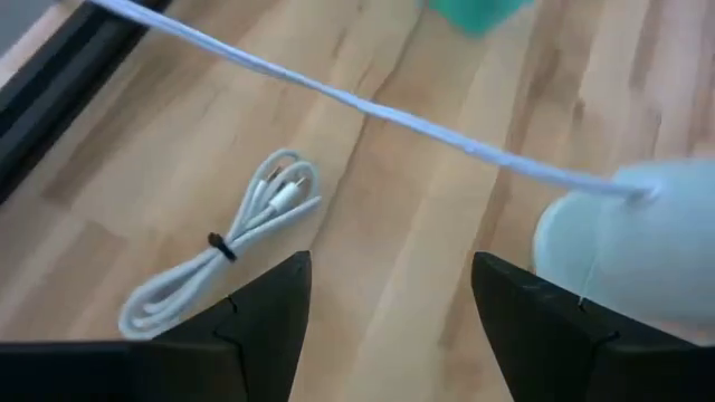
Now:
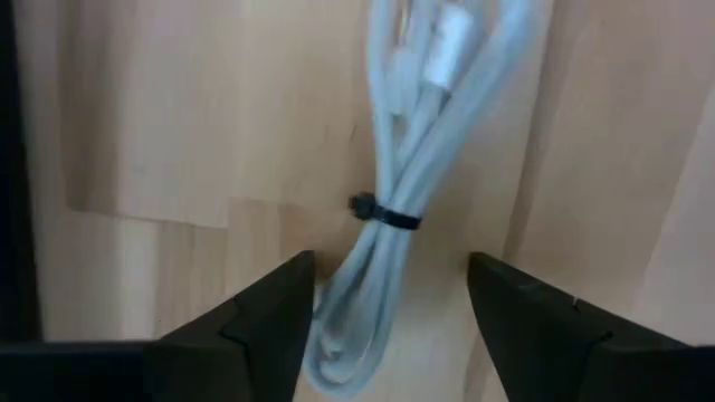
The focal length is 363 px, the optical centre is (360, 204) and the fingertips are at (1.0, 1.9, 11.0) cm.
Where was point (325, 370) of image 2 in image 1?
[135, 321]
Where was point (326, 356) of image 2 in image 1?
[139, 313]
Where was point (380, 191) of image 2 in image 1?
[228, 235]
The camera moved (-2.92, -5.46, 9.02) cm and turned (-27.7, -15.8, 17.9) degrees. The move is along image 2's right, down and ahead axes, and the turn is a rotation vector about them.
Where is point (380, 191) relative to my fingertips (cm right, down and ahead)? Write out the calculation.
Same point in image 1: (228, 235)
Lens distortion: small
Corrected for the turn = (228, 235) rotated by (27.7, 15.8, -17.9) degrees = (317, 82)
Shift in y = 82 − 191 = -109 px
Pixels from centre = 82 − 204 = -122 px
Depth = (focal length × move down − pixels from centre × move ahead) ÷ shift = (363 × (-5.46) − (-122) × 9.02) ÷ (-109) = (-1981.98 − (-1100.44)) ÷ (-109) = -881.54 ÷ (-109) = 8.1 cm
Right of the camera = (x − centre x) × depth ÷ focal length = (380 − 360) × 8.1 ÷ 363 = 0.4 cm
Down from the camera = (y − centre y) × depth ÷ focal length = (191 − 204) × 8.1 ÷ 363 = -0.3 cm
From the fingertips = (right, down, depth) − fingertips = (0.4, -0.3, 8.1) − (1.0, 1.9, 11.0) = (-0.6, -2.2, -2.9) cm
If I closed now, would that point be between the fingertips? no
